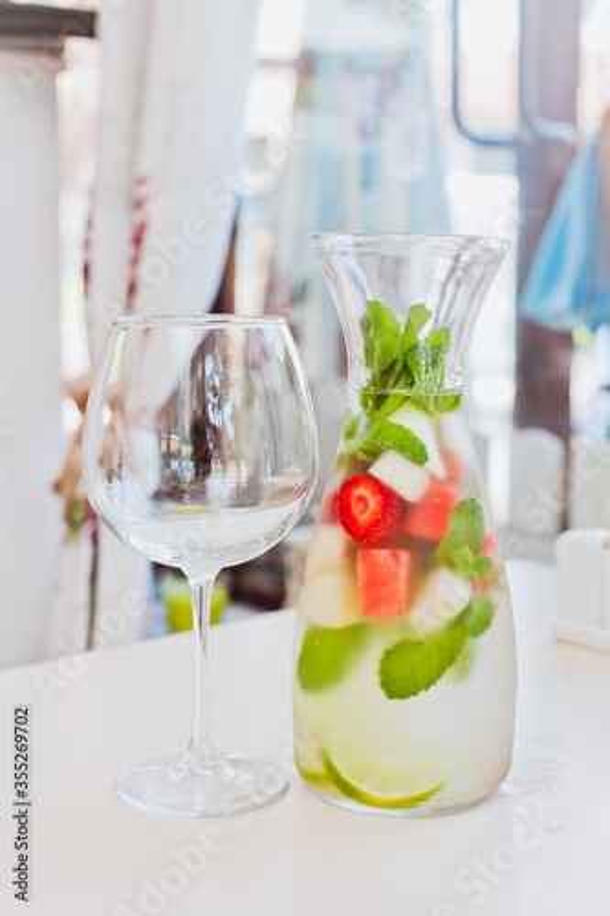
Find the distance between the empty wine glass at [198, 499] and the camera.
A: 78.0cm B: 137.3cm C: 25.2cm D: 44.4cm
A

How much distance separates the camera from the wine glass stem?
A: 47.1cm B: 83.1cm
B

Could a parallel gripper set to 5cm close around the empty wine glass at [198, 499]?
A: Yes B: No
B

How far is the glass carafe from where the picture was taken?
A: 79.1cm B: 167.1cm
A

